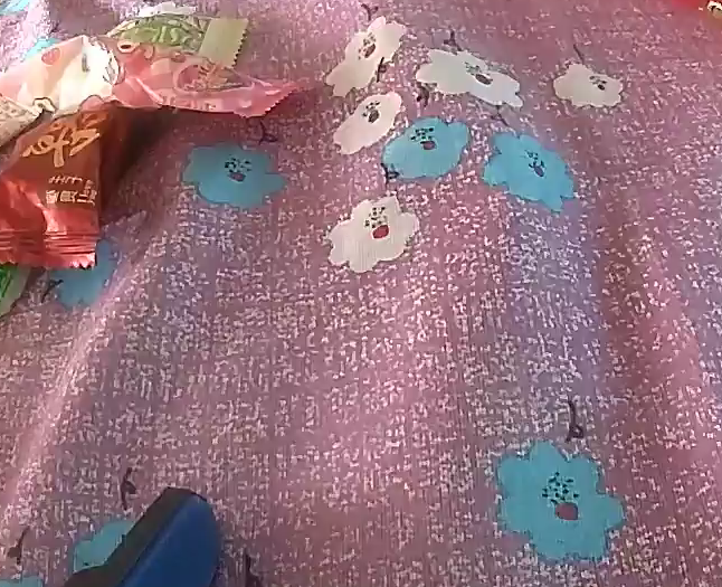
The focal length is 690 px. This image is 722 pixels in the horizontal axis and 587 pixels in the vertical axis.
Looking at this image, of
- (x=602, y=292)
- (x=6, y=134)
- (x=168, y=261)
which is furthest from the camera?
(x=6, y=134)

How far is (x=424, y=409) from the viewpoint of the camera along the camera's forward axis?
0.125 meters

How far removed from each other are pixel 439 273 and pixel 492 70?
6.4 cm

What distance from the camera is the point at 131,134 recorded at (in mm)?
190

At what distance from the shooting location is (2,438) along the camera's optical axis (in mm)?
139

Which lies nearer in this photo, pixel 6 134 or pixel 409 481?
pixel 409 481

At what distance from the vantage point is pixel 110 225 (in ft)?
0.563

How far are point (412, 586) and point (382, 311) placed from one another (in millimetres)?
56

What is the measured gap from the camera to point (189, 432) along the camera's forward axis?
13.1 centimetres

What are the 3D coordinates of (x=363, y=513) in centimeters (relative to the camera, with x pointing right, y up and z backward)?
(0.0, -3.8, -11.5)

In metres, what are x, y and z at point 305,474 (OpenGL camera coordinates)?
(-0.011, -0.032, -0.122)

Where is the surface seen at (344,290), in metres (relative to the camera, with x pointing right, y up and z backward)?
(-0.003, 0.001, -0.145)

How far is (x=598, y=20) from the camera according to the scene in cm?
19.1

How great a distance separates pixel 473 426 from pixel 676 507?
1.54 inches

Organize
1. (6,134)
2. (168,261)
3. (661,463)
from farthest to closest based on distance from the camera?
(6,134)
(168,261)
(661,463)

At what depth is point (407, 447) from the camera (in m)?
0.121

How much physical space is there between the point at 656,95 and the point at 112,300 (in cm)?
14.9

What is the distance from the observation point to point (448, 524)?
111 mm

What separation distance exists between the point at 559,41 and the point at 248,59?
94mm

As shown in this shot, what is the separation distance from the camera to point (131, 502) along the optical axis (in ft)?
0.406

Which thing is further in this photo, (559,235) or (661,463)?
(559,235)

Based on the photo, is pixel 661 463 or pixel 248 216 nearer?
pixel 661 463

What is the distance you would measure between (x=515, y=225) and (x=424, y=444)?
0.054 meters
